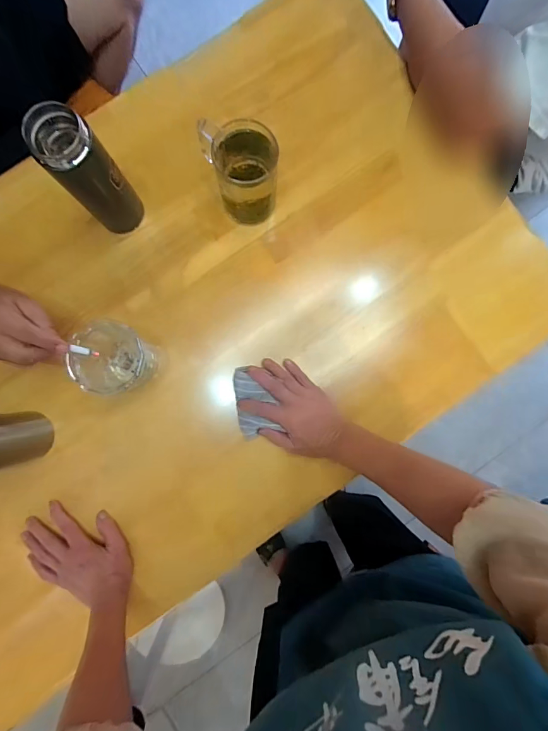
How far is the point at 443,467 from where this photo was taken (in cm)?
43.1

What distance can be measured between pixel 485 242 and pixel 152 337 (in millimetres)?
531

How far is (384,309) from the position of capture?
1.952 ft

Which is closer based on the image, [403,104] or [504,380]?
[403,104]

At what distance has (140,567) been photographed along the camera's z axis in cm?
56.0

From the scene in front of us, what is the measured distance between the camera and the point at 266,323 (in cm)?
60.1

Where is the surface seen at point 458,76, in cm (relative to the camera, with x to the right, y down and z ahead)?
(26.5, -41.6, 55.4)

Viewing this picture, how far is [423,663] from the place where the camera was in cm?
25.4

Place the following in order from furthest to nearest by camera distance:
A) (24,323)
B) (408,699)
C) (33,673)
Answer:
(33,673), (24,323), (408,699)

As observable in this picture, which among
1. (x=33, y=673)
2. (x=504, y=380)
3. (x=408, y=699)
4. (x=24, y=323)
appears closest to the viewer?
(x=408, y=699)

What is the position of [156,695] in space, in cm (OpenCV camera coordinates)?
(-37.0, 103.6, 121.2)

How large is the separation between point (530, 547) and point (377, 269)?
421mm

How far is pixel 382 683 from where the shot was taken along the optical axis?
0.248 metres

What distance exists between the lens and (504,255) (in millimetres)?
596

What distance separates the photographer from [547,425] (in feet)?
4.297

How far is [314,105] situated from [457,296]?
0.375 metres

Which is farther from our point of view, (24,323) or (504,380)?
(504,380)

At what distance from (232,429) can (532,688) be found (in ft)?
1.508

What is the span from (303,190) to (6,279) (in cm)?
46.1

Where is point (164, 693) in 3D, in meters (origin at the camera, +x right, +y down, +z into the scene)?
(-0.349, 1.044, 1.228)

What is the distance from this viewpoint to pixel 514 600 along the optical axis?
0.906 feet

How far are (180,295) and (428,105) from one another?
478mm

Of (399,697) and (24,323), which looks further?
(24,323)
